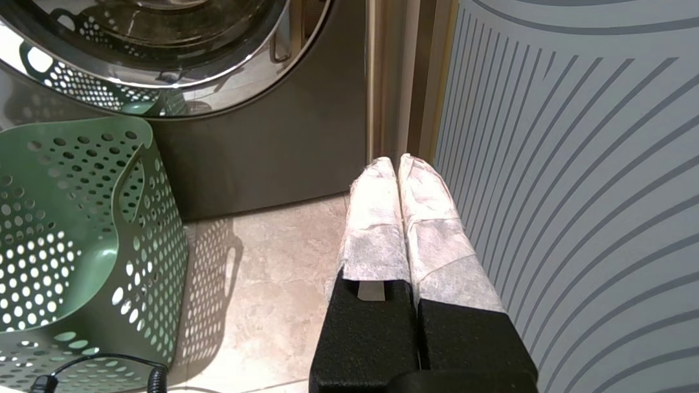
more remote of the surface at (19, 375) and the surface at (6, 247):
The surface at (6, 247)
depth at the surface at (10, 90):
643mm
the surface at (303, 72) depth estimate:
692mm
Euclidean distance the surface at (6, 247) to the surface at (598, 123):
837mm
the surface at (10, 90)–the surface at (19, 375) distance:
413mm
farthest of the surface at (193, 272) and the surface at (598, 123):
The surface at (193, 272)
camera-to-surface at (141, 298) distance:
597mm
